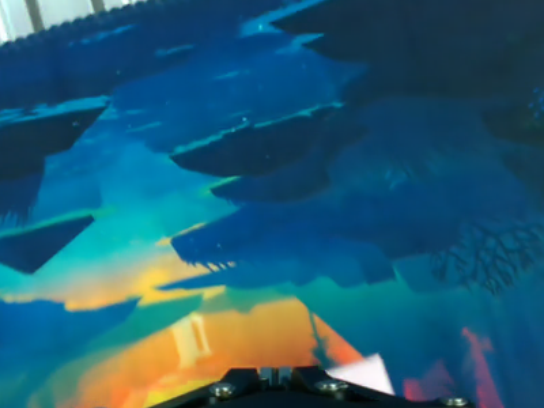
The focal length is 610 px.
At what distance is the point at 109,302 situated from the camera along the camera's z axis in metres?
0.397

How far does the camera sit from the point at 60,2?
0.396 m

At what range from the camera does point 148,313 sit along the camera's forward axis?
1.305 ft

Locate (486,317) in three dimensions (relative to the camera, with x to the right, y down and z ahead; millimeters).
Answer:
(143, 76, 407)

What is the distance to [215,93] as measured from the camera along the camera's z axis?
400 millimetres

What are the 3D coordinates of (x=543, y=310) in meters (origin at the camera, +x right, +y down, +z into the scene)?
(0.181, 0.071, 0.408)

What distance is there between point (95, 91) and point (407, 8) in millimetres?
209

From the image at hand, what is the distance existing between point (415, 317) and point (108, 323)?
20.1cm

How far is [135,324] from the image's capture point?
397 millimetres

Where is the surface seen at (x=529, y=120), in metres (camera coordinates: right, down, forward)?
(0.171, -0.055, 0.409)

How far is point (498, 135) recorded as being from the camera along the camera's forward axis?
40.8 cm

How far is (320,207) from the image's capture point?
0.403 metres

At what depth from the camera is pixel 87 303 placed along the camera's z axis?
396 mm

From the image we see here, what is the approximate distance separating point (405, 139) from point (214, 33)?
0.143m

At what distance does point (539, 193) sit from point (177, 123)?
0.244m

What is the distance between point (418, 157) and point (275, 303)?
13.5 centimetres

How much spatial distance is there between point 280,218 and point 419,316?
0.370ft

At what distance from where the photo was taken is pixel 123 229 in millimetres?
398
